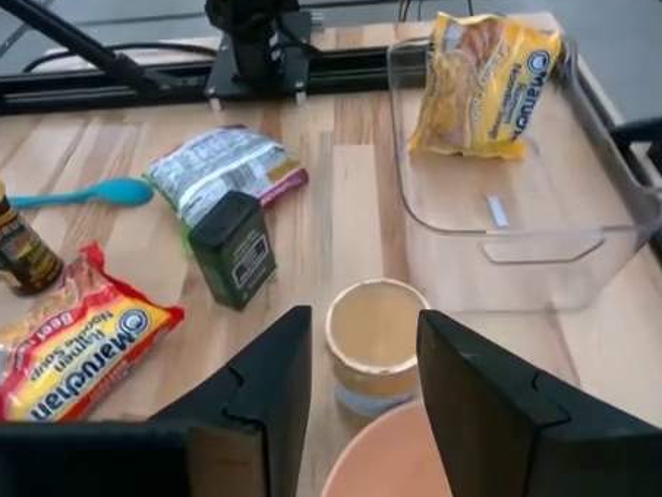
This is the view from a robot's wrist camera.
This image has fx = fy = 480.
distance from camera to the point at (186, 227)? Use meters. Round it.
0.45

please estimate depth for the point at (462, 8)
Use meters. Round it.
2.67

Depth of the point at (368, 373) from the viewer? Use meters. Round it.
0.23

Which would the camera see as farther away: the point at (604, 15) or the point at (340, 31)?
point at (604, 15)

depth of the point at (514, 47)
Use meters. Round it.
0.42

